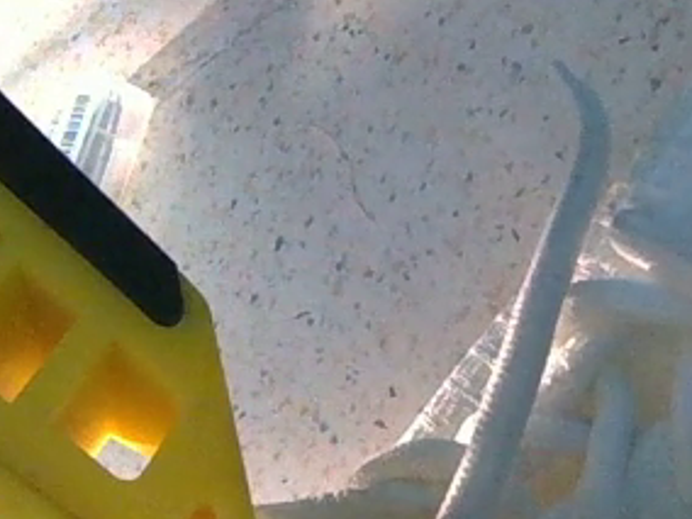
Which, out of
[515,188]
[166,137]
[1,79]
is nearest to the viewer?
[515,188]

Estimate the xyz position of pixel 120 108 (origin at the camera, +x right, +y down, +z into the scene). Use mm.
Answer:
(-74, -49, 328)

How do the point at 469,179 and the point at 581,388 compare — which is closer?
the point at 581,388

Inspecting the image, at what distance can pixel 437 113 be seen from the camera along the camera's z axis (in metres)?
0.228

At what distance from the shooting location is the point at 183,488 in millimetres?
94

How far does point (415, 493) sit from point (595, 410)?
0.025m

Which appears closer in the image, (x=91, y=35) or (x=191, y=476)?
(x=191, y=476)

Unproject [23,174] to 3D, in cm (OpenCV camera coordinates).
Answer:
(-3.0, -0.8, 9.2)

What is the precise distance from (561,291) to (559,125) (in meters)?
0.091

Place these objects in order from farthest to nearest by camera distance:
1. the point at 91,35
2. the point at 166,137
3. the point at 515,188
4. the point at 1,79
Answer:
1. the point at 1,79
2. the point at 91,35
3. the point at 166,137
4. the point at 515,188

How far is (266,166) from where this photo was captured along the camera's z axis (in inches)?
10.72

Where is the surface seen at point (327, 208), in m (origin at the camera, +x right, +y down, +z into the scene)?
(-0.004, -0.013, 0.246)

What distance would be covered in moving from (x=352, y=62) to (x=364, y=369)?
87 millimetres

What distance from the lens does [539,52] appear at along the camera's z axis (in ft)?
0.688

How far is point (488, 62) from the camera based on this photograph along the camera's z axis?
220 millimetres

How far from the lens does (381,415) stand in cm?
21.0

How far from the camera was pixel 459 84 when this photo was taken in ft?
0.739

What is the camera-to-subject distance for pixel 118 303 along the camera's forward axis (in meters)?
0.094

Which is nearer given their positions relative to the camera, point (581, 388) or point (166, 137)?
point (581, 388)

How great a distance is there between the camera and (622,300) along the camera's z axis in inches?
4.55

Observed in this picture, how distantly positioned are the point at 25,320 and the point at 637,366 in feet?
0.233

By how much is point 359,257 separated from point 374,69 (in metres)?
0.051

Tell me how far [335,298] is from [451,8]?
7.5 centimetres
